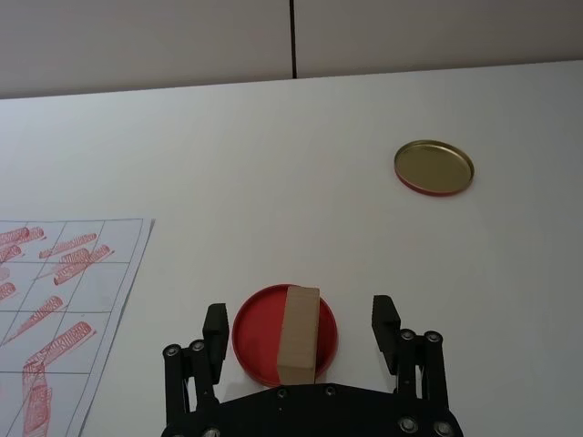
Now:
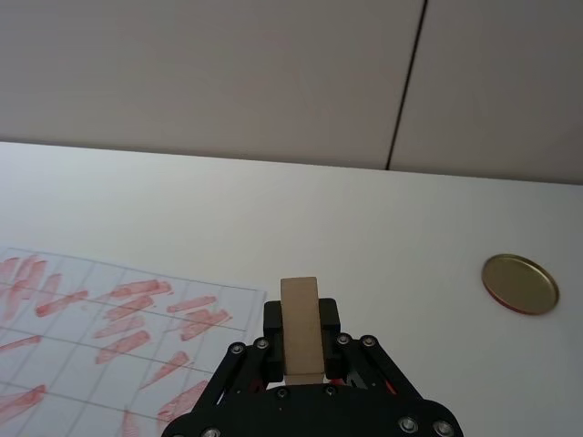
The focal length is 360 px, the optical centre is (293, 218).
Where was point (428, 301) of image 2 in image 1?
[336, 200]
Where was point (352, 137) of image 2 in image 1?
[245, 45]
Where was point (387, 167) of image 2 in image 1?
[294, 76]
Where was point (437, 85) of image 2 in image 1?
out of view
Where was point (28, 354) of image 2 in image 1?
out of view
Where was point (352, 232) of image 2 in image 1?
[251, 145]
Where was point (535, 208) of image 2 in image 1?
[450, 94]
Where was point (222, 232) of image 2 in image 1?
[104, 166]
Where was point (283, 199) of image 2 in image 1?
[174, 123]
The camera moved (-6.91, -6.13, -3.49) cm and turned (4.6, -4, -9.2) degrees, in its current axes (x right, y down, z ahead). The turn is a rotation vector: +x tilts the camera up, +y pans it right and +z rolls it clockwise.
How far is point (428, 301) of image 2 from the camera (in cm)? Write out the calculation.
In image 1: (336, 200)
Lens distortion: small
Without the rotation = (336, 200) rotated by (-4.6, 4, 9.2) degrees = (362, 238)
Parallax in x = 362 - 428 = -66 px
Pixels from centre = 362 - 293 = 69 px
Depth = (focal length * move right - pixels from centre * move ahead) / parallax = (360 * (-6.91) - 69 * (-3.49)) / (-66) = (-2487.6 - (-240.81)) / (-66) = -2246.79 / (-66) = 34.0 cm
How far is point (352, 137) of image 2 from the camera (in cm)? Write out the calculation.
In image 1: (245, 45)
Lens distortion: small
Without the rotation = (245, 45) rotated by (-4.6, 4, 9.2) degrees = (296, 77)
Parallax in y = 77 - 137 = -60 px
Pixels from centre = 77 - 218 = -141 px
Depth = (focal length * move down - pixels from centre * move ahead) / parallax = (360 * (-6.13) - (-141) * (-3.49)) / (-60) = (-2206.8 - 492.09) / (-60) = -2698.89 / (-60) = 45.0 cm
